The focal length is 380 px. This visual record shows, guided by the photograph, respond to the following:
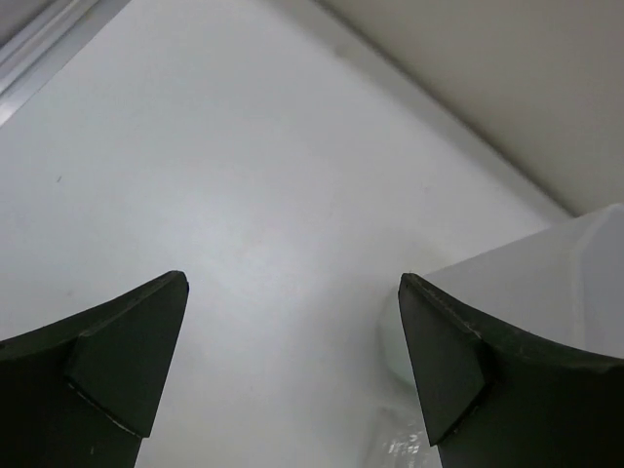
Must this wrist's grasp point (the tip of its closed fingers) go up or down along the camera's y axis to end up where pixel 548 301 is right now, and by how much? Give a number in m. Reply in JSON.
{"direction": "down", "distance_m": 0.033}

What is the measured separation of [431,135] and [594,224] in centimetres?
38.5

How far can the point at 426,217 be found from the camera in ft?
1.996

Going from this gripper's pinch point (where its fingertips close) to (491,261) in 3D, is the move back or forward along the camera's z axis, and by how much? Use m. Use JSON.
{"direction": "forward", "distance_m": 0.235}

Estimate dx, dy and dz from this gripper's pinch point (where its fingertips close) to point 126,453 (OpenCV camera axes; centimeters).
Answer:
(-4.3, 4.2, -4.7)

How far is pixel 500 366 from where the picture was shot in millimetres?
71

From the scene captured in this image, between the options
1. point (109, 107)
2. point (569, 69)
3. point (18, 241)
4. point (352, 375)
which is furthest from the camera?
point (569, 69)

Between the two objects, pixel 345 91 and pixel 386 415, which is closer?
pixel 386 415

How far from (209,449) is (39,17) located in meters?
0.542

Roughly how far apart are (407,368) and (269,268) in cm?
21.5

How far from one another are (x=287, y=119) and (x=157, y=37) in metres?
0.198

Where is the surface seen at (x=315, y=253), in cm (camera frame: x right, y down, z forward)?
(1.5, 2.2, 51.6)

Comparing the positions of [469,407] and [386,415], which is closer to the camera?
[469,407]

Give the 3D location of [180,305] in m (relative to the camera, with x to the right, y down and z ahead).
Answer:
(-0.047, 0.026, 0.146)

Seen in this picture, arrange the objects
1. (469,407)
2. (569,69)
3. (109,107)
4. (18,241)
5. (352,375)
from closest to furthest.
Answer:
1. (469,407)
2. (18,241)
3. (109,107)
4. (352,375)
5. (569,69)

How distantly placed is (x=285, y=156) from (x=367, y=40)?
28.2 centimetres

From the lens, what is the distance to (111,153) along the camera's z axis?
1.448 ft

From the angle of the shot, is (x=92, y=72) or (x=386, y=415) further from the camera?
(x=386, y=415)

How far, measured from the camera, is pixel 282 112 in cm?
54.5

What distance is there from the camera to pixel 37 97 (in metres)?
0.425

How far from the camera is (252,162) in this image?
0.508 m

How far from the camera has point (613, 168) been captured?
0.650 meters

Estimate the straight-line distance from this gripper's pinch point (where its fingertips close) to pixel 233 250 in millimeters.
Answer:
334

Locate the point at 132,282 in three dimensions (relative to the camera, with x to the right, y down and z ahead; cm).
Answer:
(-19.0, 4.9, 42.0)

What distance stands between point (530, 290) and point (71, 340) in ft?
1.085

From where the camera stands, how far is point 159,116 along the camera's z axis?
0.474 meters

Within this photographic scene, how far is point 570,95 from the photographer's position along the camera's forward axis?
0.576m
